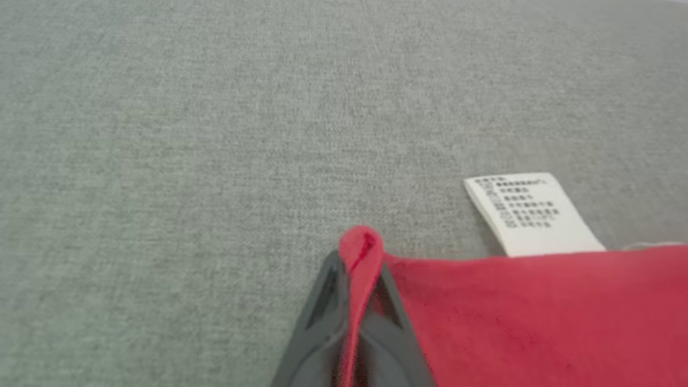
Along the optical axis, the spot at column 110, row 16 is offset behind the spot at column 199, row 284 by 8.1 cm.
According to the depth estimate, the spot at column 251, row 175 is 12.3 cm from the camera.
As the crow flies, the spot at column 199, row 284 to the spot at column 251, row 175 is 3.7 cm.
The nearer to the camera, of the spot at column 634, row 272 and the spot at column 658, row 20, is the spot at column 634, row 272.
